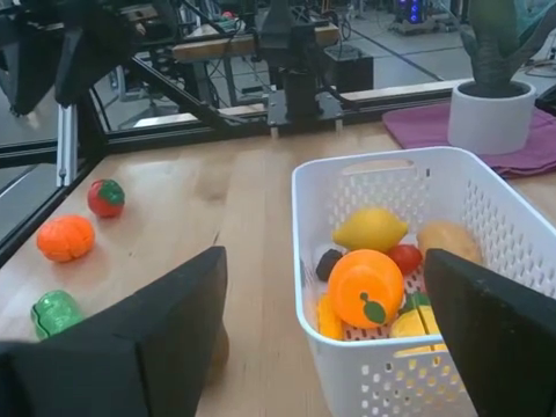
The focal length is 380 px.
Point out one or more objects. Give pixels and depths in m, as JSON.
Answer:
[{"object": "container", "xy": [510, 247], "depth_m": 0.250}]

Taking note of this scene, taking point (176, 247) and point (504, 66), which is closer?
point (176, 247)

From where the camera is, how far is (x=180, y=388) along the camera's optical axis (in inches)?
2.75

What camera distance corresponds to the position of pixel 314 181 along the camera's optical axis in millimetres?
327

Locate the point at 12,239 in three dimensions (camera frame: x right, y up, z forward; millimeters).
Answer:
(-304, -35, 443)

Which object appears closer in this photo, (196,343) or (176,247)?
(196,343)

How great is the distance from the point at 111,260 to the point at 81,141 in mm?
310

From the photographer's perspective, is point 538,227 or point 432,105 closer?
point 538,227

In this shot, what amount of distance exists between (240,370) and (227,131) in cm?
44.7

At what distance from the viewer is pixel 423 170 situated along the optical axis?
325mm

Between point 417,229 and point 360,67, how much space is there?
208.4 cm

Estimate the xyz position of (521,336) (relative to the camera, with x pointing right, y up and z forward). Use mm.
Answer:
(43, -22, 64)

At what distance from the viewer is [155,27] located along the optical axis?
0.341m

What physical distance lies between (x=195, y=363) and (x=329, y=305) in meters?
0.210

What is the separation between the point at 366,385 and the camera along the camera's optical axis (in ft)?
0.599

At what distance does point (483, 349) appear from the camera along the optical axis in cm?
7.6

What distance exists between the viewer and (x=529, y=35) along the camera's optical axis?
1.326ft

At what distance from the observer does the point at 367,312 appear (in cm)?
25.3
